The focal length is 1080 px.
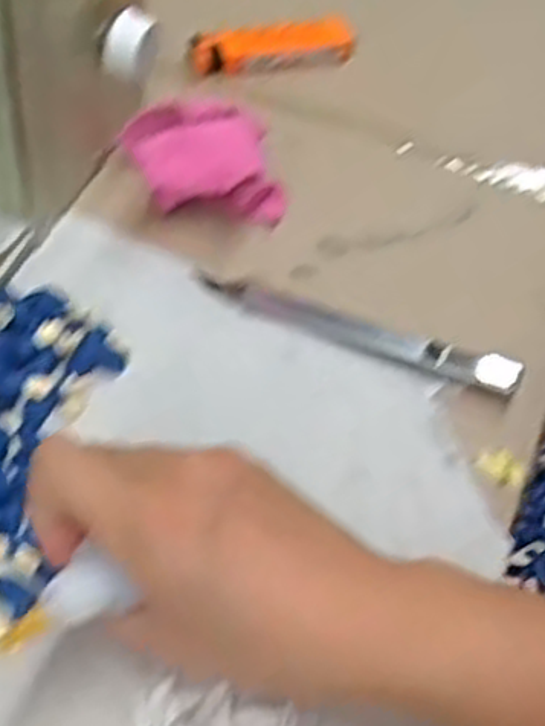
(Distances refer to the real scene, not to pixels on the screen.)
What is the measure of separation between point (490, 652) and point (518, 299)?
0.200 metres

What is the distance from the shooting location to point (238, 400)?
1.359 feet

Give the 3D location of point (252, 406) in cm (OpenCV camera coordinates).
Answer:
(-0.8, 1.7, 41.3)

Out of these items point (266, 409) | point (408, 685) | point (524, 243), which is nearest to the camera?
point (408, 685)

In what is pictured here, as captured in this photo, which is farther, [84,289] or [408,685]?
[84,289]

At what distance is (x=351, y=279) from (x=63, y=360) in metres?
0.132

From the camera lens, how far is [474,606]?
310 mm

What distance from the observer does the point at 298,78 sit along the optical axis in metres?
0.539

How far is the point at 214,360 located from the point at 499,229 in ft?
0.515

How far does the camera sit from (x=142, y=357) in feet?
1.392

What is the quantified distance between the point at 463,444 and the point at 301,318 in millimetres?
83

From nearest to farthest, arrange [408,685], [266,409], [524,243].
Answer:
[408,685]
[266,409]
[524,243]

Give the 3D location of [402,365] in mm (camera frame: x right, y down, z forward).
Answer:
(51, 1, 428)

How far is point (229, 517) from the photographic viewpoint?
30.4 centimetres

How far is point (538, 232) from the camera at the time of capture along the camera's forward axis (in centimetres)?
49.8

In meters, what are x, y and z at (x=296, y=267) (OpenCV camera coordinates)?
(0.010, -0.041, 0.466)

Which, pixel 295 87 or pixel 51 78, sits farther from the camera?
pixel 295 87

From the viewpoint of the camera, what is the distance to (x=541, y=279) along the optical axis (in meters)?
0.476

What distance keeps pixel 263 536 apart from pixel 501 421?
0.152m

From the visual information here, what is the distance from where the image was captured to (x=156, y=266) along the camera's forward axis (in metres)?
0.455

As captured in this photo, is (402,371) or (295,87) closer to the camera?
(402,371)

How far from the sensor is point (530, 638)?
0.307 m

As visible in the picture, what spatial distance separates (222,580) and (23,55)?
209 mm
